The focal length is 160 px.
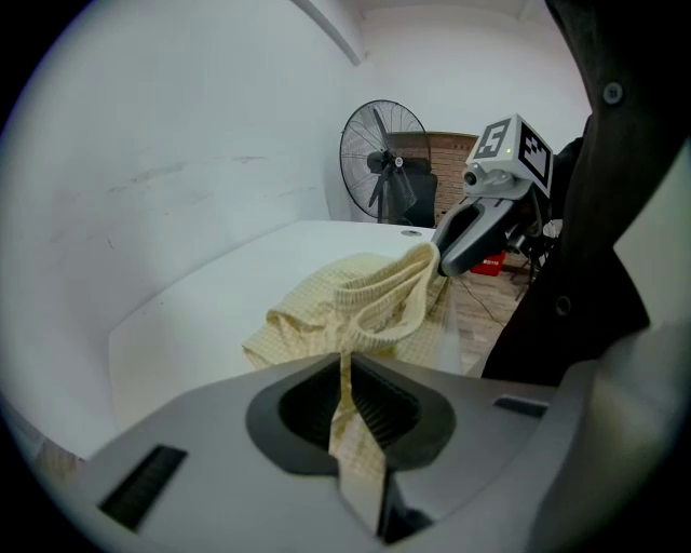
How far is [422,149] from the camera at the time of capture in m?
1.122

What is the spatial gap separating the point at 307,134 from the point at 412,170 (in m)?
0.965

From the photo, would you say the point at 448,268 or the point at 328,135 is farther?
the point at 328,135

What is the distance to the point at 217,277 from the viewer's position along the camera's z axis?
336mm

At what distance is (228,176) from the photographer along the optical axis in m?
0.398

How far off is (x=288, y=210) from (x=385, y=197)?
2.408 feet

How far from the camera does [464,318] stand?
44.34 inches

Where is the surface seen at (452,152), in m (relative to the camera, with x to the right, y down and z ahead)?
(1.050, -1.206, 1.180)

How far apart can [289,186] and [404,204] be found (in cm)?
76.7

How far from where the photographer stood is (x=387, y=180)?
3.206 ft

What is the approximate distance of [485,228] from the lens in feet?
0.432

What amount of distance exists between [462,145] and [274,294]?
198.2 cm

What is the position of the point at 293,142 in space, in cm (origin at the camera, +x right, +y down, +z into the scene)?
(-22.9, -60.4, 58.8)

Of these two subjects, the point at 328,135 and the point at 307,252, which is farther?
the point at 328,135

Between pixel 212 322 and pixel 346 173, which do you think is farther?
pixel 346 173

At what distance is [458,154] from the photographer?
1170 millimetres

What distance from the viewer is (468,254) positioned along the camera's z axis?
143 millimetres
